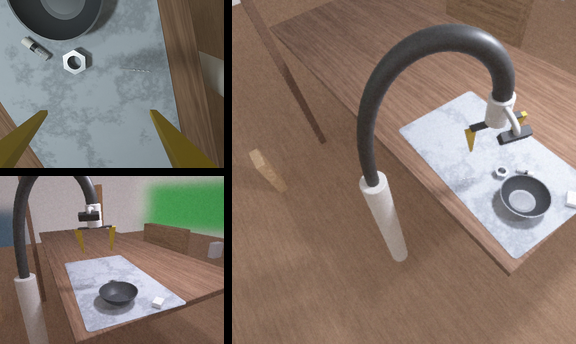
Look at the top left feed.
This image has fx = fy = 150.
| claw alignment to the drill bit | Right 5.7 cm and up 0.4 cm |
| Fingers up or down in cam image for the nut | Up |
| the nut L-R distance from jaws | Left 5.9 cm |
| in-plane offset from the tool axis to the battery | Left 11.7 cm and up 4.4 cm |
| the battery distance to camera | 26.9 cm |
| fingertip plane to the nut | 13.8 cm |
